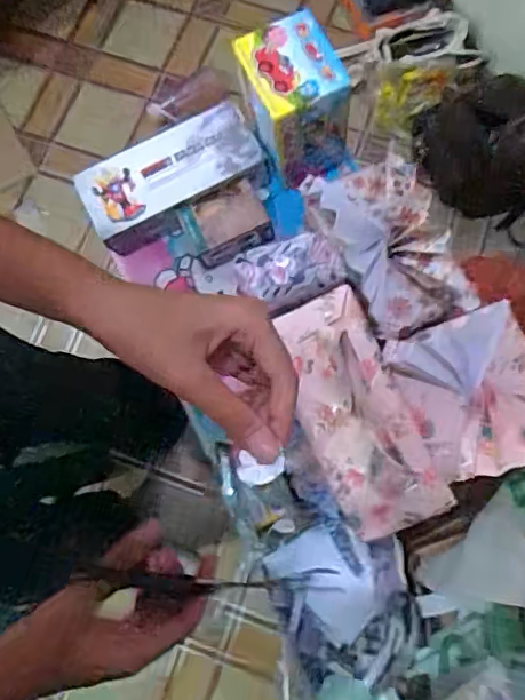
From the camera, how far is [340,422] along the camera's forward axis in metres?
0.58

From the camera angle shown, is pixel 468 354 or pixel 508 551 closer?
pixel 468 354

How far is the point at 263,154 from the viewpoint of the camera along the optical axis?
76.8 cm

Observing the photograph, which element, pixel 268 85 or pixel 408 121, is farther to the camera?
pixel 408 121

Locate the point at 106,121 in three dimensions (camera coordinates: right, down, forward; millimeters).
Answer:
(-348, -515, 1392)

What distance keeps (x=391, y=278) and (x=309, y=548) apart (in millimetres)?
438

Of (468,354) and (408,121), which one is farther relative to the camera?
(408,121)

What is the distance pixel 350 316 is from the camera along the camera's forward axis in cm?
59.1

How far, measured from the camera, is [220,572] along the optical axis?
4.092 feet

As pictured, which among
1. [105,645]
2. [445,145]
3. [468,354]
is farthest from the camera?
[445,145]

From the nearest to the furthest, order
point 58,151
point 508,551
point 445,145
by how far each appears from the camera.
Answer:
point 508,551 → point 445,145 → point 58,151

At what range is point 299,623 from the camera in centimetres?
94.9

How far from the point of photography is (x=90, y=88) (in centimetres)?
138.1

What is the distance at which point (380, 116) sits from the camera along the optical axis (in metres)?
1.27

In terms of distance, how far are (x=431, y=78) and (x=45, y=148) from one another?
0.85 m

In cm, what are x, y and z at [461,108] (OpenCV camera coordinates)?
(40.1, -48.9, 119.7)

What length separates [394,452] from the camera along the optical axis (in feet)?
1.77

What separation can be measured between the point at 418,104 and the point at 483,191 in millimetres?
227

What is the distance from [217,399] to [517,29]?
106.3 cm

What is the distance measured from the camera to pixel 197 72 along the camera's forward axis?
1362 mm

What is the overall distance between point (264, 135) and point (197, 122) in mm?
87

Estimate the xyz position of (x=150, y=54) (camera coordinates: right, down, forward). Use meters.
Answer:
(-0.256, -0.672, 1.373)

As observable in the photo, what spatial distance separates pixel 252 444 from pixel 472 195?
1114 millimetres
